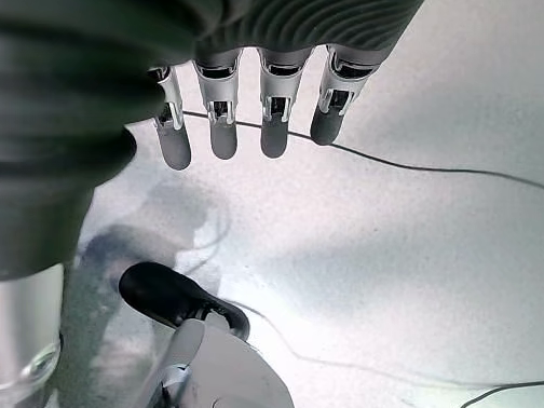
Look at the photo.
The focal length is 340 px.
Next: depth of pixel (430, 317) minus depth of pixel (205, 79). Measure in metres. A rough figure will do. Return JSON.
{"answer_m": 0.40}
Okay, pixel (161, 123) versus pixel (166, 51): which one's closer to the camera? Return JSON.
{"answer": "pixel (166, 51)"}
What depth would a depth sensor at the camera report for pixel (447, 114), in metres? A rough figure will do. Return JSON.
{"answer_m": 0.63}
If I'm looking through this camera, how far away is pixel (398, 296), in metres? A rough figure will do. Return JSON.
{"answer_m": 0.56}
